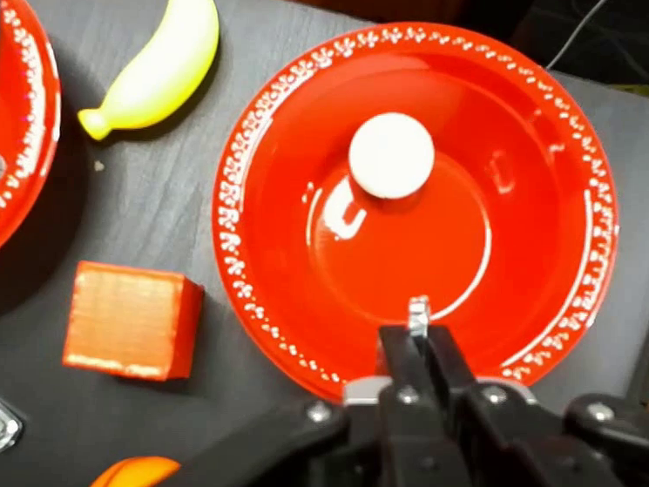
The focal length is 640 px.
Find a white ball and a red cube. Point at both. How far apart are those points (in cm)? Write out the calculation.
White ball: at (391, 154), depth ≈ 31.2 cm
Red cube: at (125, 321), depth ≈ 28.2 cm
Difference across the image ≈ 14.6 cm
Depth difference = 31.2 - 28.2 = 3.0 cm
Straight-line distance = √(difference across the image² + depth difference²) = √(14.6² + 3.0²) = 14.9 cm
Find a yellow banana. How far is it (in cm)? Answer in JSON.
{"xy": [159, 70], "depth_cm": 31.9}
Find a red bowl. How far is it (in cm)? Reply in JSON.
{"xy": [517, 234], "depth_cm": 31.4}
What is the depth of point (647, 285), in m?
0.326
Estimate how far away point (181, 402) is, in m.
0.327
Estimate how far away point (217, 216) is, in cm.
28.4
